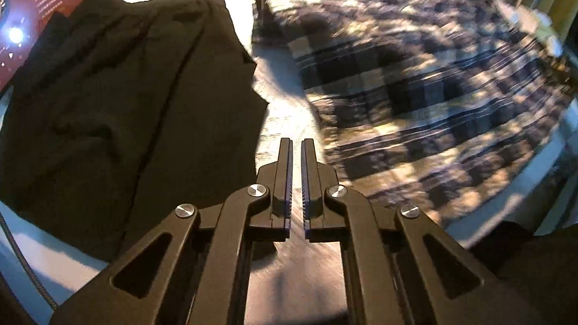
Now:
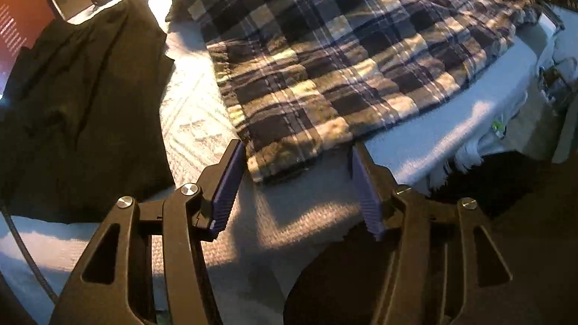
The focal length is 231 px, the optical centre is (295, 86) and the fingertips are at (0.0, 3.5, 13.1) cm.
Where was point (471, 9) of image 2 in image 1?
[523, 95]
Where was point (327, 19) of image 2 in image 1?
[431, 102]
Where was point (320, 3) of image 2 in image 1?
[429, 85]
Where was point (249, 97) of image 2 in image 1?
[357, 173]
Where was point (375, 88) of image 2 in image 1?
[456, 180]
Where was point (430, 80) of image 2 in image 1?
[490, 175]
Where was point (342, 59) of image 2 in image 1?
[434, 145]
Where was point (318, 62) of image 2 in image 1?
[415, 145]
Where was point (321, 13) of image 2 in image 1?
[426, 94]
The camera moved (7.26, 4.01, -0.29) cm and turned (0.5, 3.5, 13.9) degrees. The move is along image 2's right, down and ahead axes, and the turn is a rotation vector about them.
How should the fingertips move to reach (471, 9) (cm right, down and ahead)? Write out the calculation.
In image 1: (523, 95)
Lens distortion: too large to triangulate
Depth ≈ 20.2 cm
Right of the camera ≈ 20.8 cm
Down from the camera ≈ -9.1 cm
Offset = (right, down, depth) − fingertips = (20.8, -9.1, 20.2) − (0.0, 3.5, 13.1) = (20.8, -12.6, 7.1) cm
Between the fingers? no
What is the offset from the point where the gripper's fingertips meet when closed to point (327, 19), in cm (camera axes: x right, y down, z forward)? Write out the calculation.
In image 1: (431, 102)
Lens distortion: too large to triangulate
Depth ≈ 17.0 cm
Right of the camera ≈ 2.4 cm
Down from the camera ≈ -5.1 cm
Offset = (right, down, depth) − fingertips = (2.4, -5.1, 17.0) − (0.0, 3.5, 13.1) = (2.4, -8.6, 3.9) cm
Between the fingers? no
